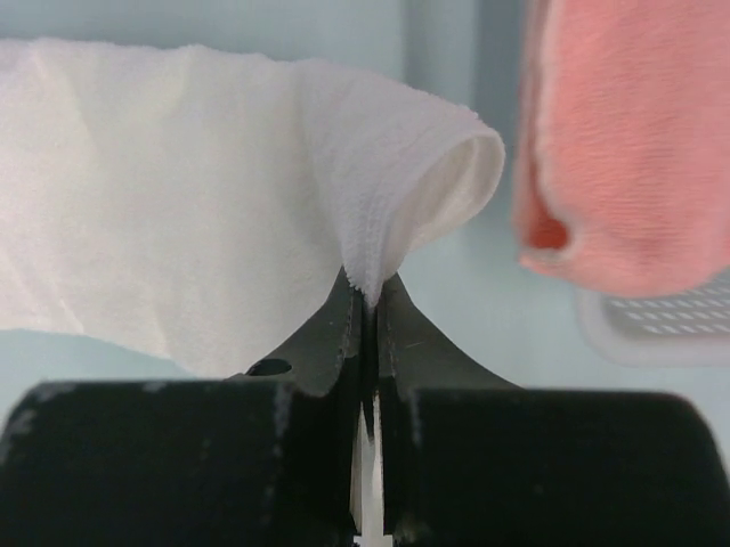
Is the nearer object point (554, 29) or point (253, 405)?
point (253, 405)

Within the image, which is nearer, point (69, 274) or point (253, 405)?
point (253, 405)

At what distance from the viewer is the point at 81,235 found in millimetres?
279

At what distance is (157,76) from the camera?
25.8cm

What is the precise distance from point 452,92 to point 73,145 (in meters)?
0.263

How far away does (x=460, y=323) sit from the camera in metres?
0.333

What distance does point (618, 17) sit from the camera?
8.52 inches

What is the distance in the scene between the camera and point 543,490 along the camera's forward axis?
31 millimetres

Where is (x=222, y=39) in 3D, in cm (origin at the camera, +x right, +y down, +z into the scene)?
(-10.3, -16.2, 29.8)

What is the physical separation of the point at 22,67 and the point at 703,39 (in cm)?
38.8

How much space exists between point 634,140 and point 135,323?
32.9 centimetres

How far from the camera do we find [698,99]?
222 mm

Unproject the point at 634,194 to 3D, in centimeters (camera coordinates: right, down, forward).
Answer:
(14.3, -4.0, 22.7)

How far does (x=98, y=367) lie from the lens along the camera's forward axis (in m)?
0.292

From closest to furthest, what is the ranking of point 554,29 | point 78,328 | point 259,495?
point 259,495, point 554,29, point 78,328

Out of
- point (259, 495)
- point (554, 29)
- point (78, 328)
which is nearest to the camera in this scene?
point (259, 495)

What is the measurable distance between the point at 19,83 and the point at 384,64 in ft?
0.777

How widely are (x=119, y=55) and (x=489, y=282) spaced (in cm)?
29.5

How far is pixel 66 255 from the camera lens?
28.0cm

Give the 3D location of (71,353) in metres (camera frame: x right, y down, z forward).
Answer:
(-0.207, 0.059, 0.289)

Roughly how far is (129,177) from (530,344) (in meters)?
0.318

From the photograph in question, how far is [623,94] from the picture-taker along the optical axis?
0.747ft

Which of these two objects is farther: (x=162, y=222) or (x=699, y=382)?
(x=699, y=382)
